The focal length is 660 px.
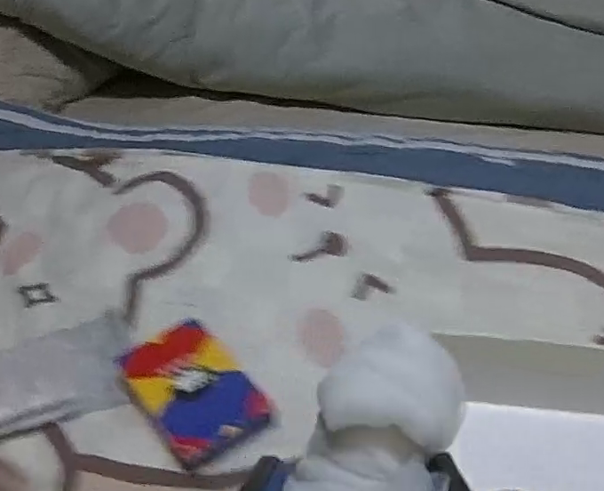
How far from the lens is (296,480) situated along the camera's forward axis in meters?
0.122

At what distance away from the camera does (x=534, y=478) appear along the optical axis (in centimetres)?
32.0

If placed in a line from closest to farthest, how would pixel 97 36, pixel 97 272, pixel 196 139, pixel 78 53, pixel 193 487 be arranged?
pixel 193 487 < pixel 97 272 < pixel 196 139 < pixel 97 36 < pixel 78 53

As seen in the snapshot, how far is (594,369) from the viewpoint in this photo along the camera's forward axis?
0.331 meters

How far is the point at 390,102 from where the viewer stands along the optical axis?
0.648m

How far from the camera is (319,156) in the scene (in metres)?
0.535

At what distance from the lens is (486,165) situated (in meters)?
0.549

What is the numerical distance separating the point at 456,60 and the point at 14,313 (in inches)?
18.14

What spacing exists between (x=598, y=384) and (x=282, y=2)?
500 mm

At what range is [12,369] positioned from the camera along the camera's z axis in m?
0.379

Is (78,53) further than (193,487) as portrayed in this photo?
Yes

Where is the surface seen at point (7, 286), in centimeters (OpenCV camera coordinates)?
(-22.6, 2.8, 46.9)

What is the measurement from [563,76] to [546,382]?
378 millimetres

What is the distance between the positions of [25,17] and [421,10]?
42.7cm

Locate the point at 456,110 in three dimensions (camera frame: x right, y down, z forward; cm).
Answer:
(15.1, -13.6, 63.5)

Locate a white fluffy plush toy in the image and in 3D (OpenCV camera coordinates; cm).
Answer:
[377, 464], at (1.4, 4.1, 11.9)

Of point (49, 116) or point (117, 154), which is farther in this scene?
point (49, 116)

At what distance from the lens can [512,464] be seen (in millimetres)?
329
